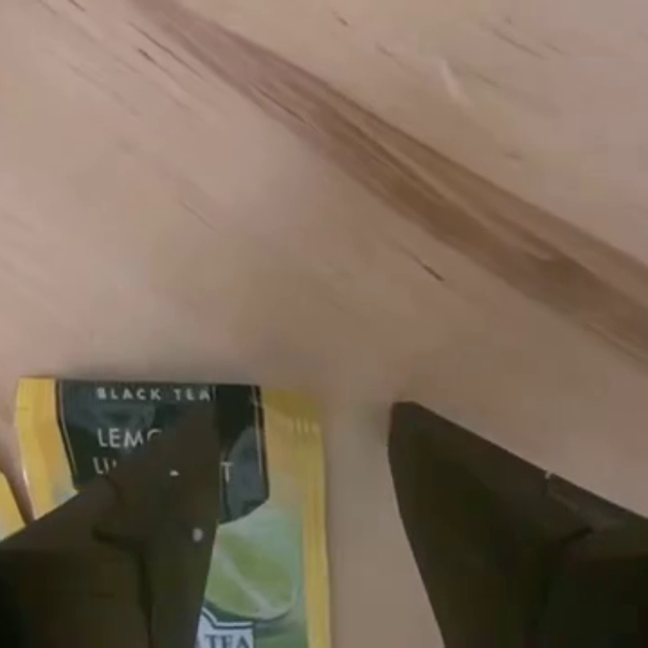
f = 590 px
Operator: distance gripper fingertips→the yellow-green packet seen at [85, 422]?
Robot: I estimate 4.7 cm.
